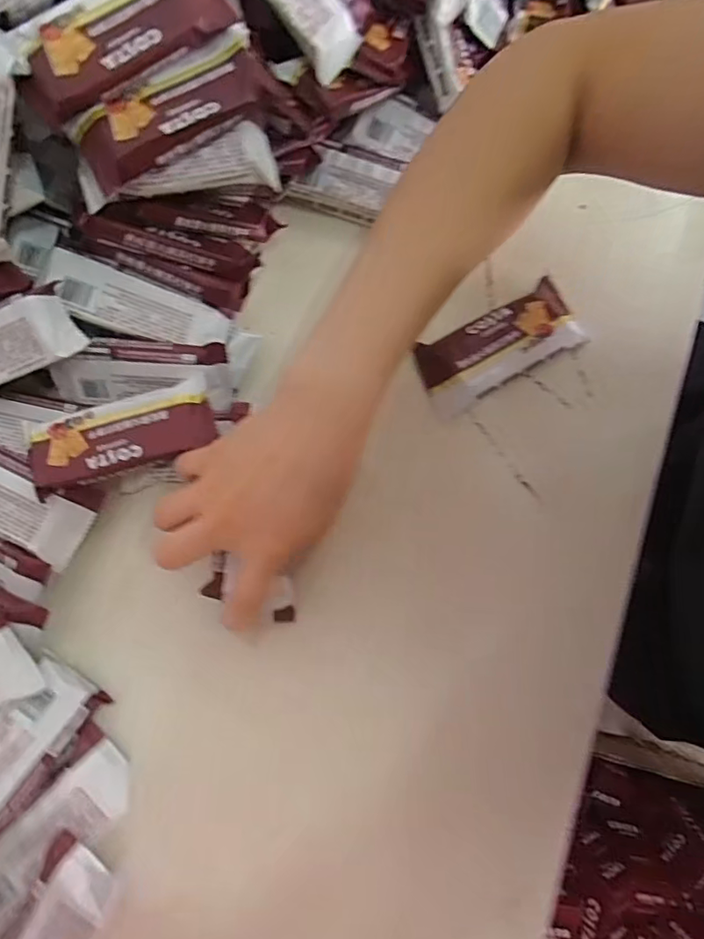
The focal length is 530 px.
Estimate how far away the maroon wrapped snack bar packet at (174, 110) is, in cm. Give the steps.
Edge pixels: (86, 162), (251, 58)
True span ≈ 10.5 cm
Apparent span = sqrt((251 - 86)^2 + (162 - 58)^2) = 195 px
Depth = focal length * true span / apparent span = 530 * 10.5 / 195 = 28.5 cm
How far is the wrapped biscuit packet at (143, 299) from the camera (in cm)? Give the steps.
Edge pixels: (43, 274), (226, 343)
True span ≈ 12.5 cm
Apparent span = sqrt((226 - 43)^2 + (343 - 274)^2) = 196 px
Depth = focal length * true span / apparent span = 530 * 12.5 / 196 = 33.8 cm
